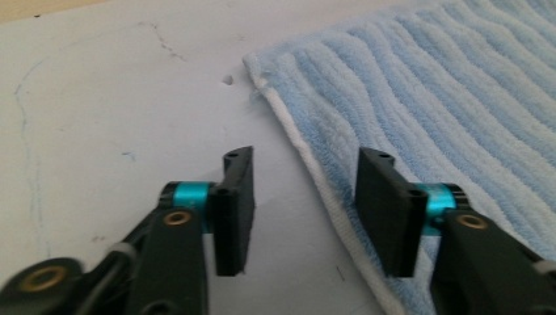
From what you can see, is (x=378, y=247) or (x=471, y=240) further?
(x=378, y=247)

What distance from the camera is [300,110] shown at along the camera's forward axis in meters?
0.14

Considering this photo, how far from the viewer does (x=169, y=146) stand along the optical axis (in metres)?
0.12

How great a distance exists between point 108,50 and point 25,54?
4.1cm

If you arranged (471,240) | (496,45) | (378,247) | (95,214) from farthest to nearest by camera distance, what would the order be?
(496,45) → (95,214) → (378,247) → (471,240)

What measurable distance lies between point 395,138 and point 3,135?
0.17 meters

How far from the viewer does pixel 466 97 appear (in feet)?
0.48

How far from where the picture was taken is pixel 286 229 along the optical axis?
0.11 m

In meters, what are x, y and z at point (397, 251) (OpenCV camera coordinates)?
(0.031, 0.024, 0.073)

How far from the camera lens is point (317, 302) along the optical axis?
0.316ft

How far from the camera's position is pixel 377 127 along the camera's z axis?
0.14m

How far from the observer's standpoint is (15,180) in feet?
0.37

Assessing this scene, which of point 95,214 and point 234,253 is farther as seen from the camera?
point 95,214

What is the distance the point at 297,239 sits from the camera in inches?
4.19

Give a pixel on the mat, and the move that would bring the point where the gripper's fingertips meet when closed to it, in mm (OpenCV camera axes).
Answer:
[382, 96], offset (43, -39, 31)

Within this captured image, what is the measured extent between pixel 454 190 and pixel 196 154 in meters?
0.10

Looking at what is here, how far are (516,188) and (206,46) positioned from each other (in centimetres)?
16.5

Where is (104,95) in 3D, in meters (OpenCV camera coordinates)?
(-0.084, -0.030, 0.137)
